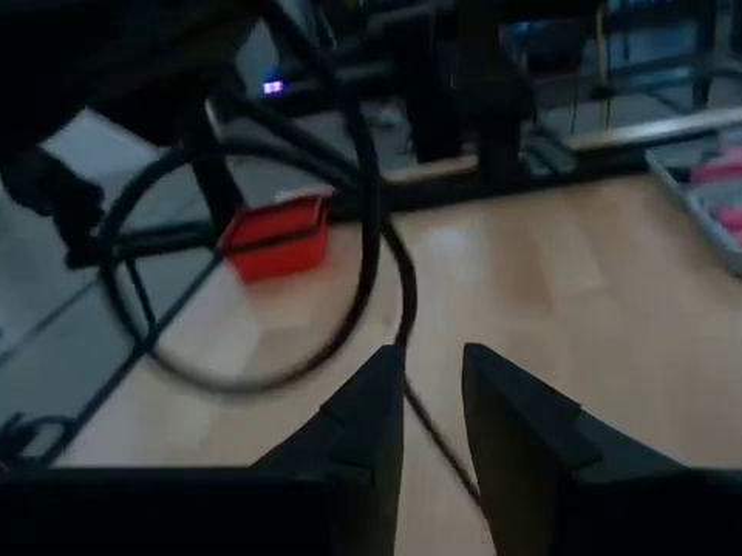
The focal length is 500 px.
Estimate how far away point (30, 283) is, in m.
2.965
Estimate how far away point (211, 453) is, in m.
0.333
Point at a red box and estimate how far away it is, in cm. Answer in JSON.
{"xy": [274, 240], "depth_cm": 52.9}
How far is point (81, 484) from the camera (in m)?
0.035
